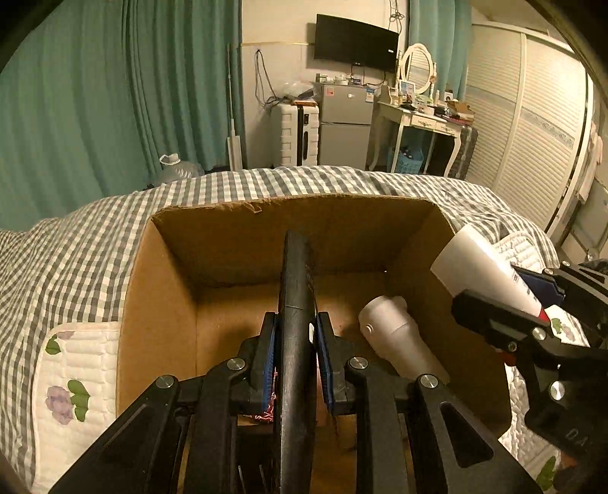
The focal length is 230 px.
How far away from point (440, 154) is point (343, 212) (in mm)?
2396

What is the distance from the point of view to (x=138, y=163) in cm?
147.5

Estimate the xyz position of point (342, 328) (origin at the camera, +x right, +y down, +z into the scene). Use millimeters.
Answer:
(45, 63, 208)

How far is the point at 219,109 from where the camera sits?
1.551 meters

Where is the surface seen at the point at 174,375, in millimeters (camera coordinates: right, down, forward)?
(-84, 81, 134)

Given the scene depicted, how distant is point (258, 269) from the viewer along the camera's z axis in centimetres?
20.5

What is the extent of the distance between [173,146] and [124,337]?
2104 mm

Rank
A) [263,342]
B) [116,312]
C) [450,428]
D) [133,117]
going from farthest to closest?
[133,117] → [116,312] → [263,342] → [450,428]

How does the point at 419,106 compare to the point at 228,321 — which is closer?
the point at 228,321

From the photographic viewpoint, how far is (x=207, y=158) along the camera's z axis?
1.805 meters

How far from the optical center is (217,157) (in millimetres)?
1855

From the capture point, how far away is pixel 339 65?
1.374m

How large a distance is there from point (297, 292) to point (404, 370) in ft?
0.380

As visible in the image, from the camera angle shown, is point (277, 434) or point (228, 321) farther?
point (228, 321)

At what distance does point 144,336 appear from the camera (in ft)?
0.352

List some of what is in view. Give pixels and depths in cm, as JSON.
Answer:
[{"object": "open cardboard box", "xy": [236, 224], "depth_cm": 15.5}, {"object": "white bottle", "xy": [395, 341], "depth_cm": 16.0}, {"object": "fridge", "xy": [344, 125], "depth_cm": 144.6}, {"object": "dressing table", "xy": [422, 125], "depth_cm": 140.1}]

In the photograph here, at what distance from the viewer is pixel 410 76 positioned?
1.394 metres

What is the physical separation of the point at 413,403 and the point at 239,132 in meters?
2.060
